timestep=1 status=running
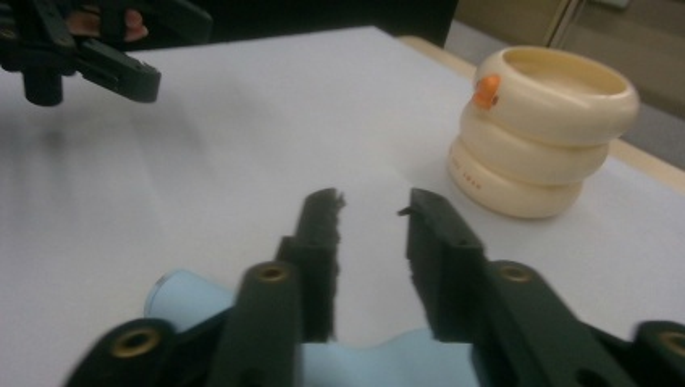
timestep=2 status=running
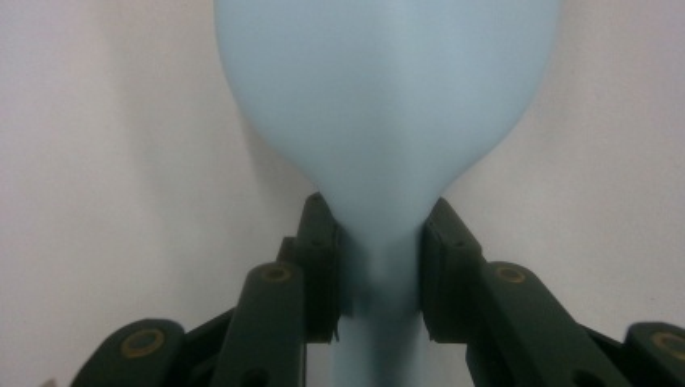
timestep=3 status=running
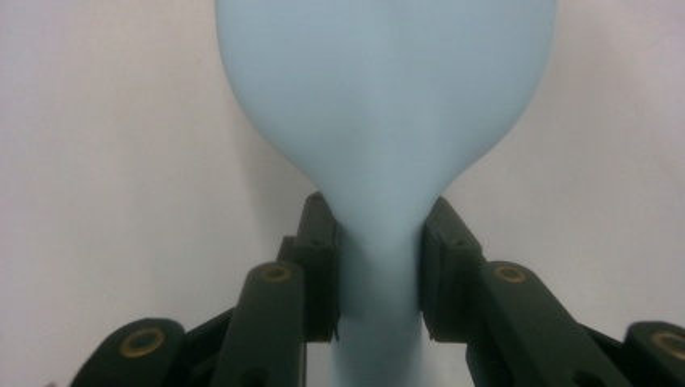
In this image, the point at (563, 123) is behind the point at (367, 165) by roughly 0.07 m.
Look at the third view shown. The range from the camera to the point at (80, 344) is 0.15 m.
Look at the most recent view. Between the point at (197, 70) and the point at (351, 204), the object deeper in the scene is the point at (197, 70).
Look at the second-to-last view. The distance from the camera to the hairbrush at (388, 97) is 0.07 m.
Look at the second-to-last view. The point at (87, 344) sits 0.13 m from the camera.
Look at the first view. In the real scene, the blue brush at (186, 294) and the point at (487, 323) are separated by 0.14 m, point to point.
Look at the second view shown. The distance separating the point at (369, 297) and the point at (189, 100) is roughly 0.09 m.
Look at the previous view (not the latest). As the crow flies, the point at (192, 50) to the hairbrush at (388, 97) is 0.08 m.
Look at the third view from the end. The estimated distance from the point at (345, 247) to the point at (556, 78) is 0.21 m.
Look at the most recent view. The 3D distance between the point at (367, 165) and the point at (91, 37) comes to 0.16 m.
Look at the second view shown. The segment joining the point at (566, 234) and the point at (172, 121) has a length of 0.14 m.
